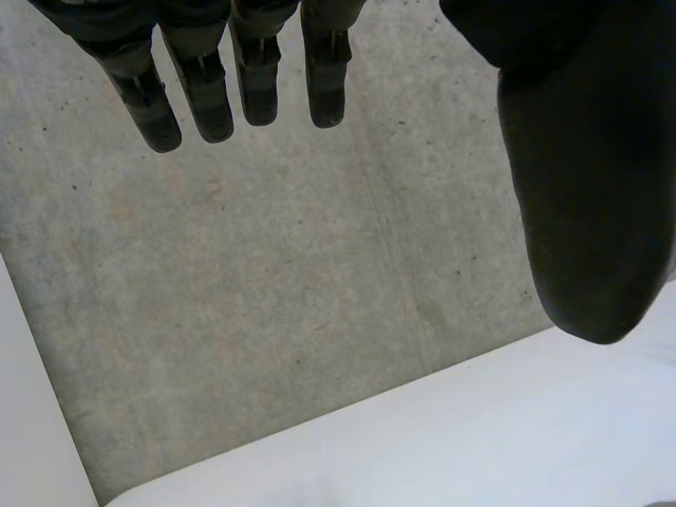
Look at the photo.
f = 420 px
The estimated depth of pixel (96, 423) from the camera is 636 mm.
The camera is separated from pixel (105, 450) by 640 mm.
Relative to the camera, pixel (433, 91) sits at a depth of 698 mm.
